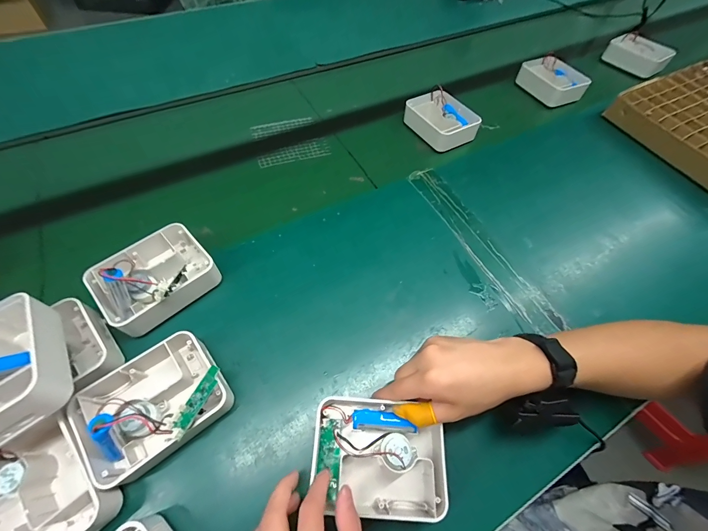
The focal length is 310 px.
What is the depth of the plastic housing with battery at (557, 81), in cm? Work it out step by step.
Edge pixels: (523, 62), (579, 99)
Physical size ≈ 15.6 cm
Size in the image = √((579 - 523)² + (99 - 62)²) = 67 px
Distance from the camera = focal length × physical size / size in the image = 310 × 15.6 / 67 = 72.2 cm
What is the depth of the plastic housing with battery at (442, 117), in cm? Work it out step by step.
Edge pixels: (410, 98), (469, 142)
Physical size ≈ 14.7 cm
Size in the image = √((469 - 410)² + (142 - 98)²) = 74 px
Distance from the camera = focal length × physical size / size in the image = 310 × 14.7 / 74 = 61.6 cm
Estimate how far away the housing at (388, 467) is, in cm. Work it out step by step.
Edge pixels: (312, 461), (445, 461)
Physical size ≈ 13.7 cm
Size in the image = 445 - 312 = 133 px
Distance from the camera = focal length × physical size / size in the image = 310 × 13.7 / 133 = 31.9 cm
